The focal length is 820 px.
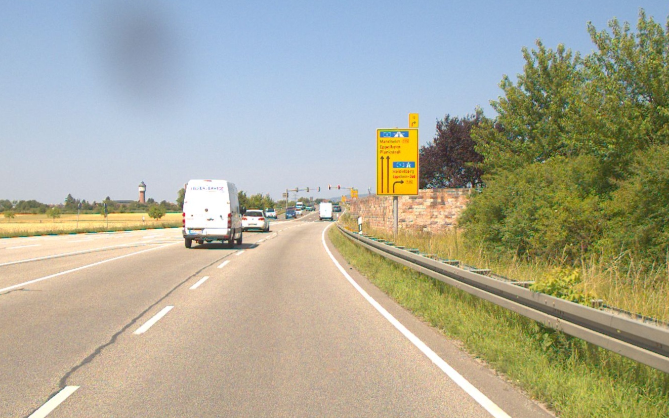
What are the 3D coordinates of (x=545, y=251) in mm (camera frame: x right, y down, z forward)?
(5353, 1034, 21129)

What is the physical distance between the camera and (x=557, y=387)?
6.93 m

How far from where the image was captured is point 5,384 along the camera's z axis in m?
7.02

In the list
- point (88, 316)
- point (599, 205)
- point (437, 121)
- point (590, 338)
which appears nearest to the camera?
point (590, 338)

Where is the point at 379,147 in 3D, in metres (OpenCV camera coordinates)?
(2.05, -2.68, 37.36)

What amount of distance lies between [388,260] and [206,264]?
553 centimetres

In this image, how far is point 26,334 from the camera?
32.1 ft

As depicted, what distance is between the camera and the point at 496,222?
23.6 m

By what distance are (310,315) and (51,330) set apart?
3.88m

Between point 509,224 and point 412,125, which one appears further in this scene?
point 412,125

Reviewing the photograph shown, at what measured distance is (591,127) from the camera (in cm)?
2173

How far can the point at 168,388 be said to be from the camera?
715cm

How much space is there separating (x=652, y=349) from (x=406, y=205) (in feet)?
115

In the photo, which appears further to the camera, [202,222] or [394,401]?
[202,222]

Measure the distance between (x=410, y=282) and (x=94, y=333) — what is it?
23.6 feet

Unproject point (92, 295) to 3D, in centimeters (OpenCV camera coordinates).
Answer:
(-435, 148, 1448)

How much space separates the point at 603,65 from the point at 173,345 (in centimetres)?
1595

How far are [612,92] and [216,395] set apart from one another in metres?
15.4

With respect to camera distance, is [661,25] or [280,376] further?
[661,25]

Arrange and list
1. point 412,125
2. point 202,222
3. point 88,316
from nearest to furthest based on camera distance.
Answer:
1. point 88,316
2. point 202,222
3. point 412,125

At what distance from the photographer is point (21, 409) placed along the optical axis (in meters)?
6.19

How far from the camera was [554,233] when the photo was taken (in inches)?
765

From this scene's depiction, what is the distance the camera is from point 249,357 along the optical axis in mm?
8725
